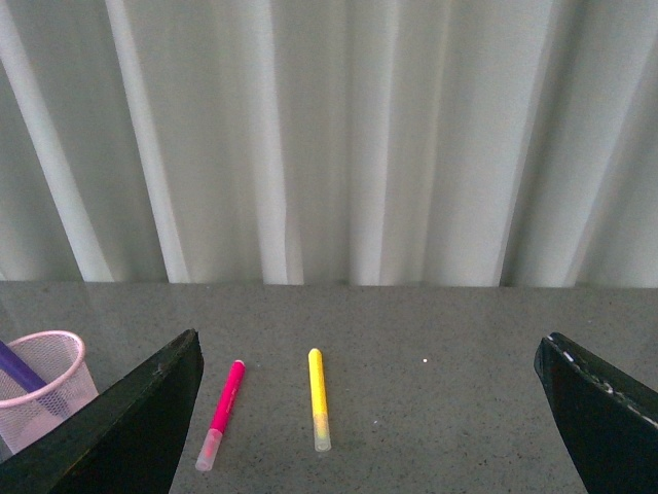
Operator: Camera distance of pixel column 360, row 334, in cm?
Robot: 54.4 centimetres.
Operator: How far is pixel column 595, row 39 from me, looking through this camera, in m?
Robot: 0.482 metres.
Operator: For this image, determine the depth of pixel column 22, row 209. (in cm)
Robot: 62.8 centimetres.
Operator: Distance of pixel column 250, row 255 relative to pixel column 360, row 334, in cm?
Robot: 23.9 centimetres.
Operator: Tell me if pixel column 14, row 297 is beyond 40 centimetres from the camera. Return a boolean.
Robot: True
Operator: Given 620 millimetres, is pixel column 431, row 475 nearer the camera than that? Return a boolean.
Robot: True
